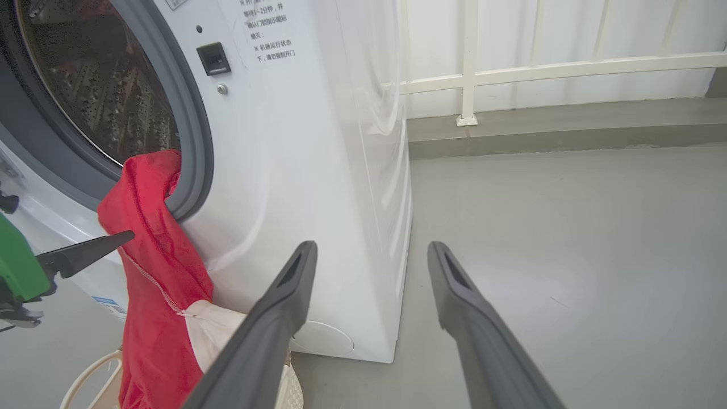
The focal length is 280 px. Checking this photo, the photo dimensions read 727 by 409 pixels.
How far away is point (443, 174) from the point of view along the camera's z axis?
861 mm

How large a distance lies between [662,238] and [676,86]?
71.6 centimetres

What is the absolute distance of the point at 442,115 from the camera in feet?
3.32

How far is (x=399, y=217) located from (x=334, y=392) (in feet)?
0.94

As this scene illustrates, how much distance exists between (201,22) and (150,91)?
52.2 cm

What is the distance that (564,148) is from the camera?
2.715 feet

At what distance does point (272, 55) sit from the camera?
0.18 m

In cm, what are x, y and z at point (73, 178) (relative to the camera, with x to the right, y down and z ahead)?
(-37.7, -6.2, 34.5)

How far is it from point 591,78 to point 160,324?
4.146ft

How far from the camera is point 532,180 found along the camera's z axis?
743 millimetres

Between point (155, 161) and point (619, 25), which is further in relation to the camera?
point (619, 25)

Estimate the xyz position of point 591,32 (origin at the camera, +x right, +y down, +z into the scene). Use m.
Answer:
(0.651, -0.562, 0.772)

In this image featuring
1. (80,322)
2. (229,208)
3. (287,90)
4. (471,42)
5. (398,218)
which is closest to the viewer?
(287,90)

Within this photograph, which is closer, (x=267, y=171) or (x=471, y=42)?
(x=267, y=171)

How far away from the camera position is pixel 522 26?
0.80 m

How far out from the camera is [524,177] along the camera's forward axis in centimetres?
75.9

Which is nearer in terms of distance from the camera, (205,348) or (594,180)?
(205,348)

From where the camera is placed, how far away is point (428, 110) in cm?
101.0

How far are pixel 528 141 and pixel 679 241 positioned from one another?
465mm

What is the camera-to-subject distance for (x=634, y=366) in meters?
0.35

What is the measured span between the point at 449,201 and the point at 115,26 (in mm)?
778

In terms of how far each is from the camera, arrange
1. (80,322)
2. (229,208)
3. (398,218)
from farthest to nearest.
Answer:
(80,322), (398,218), (229,208)

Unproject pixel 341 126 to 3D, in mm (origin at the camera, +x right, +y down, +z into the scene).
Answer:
(-17, -72, 201)
